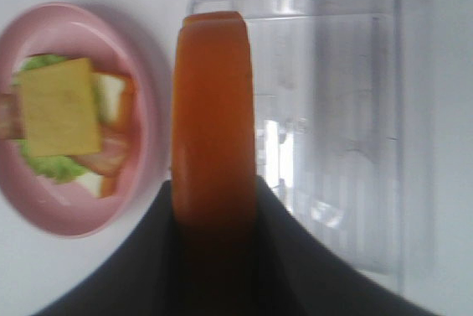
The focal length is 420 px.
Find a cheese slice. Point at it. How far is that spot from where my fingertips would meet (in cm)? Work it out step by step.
Where the fingertips would meet: at (205, 208), depth ≈ 12.0 cm
Cheese slice: at (57, 91), depth ≈ 36.7 cm
Forward = object depth - fingertip depth = 36.7 - 12.0 = 24.7 cm
Right of the fingertips ≈ -12.9 cm
Down from the fingertips ≈ -3.8 cm
Straight-line distance = √(forward² + right² + down²) = √(24.7² + (-12.9)² + (-3.8)²) = 28.1 cm
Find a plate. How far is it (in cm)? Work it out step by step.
Location: (60, 28)
Opposite edges: (68, 3), (68, 235)
Span in pixels = 235 - 3 = 232 px
Real span ≈ 20.1 cm
Depth = focal length × real span / span in pixels = 420 × 20.1 / 232 = 36.4 cm
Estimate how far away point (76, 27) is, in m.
0.384
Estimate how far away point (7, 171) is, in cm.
41.5
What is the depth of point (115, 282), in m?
0.070
